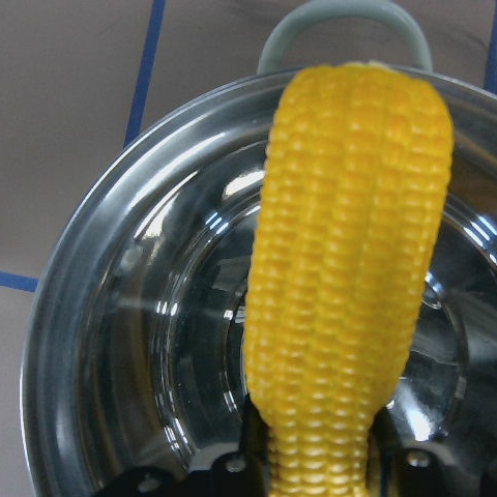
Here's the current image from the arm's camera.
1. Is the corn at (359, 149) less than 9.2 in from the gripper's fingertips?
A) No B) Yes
B
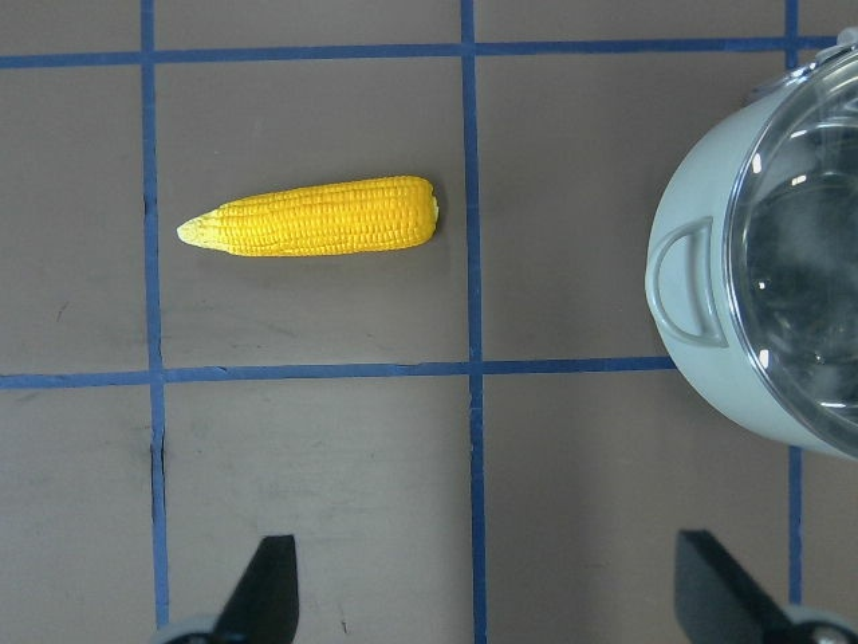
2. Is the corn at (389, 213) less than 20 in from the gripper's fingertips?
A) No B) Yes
B
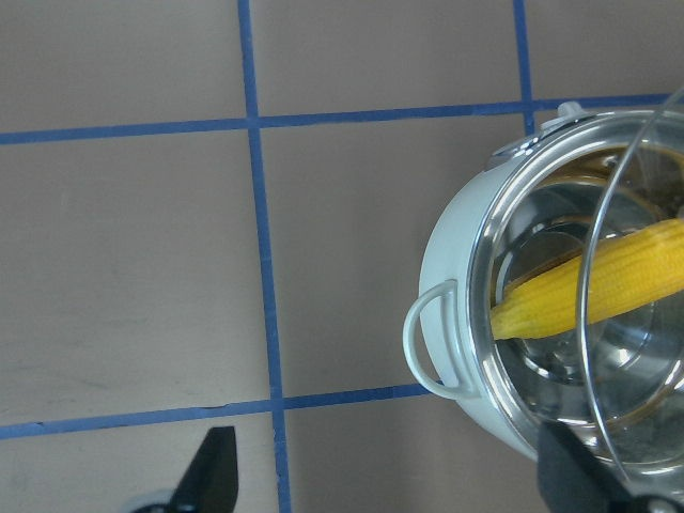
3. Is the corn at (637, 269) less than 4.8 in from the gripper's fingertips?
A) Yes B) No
B
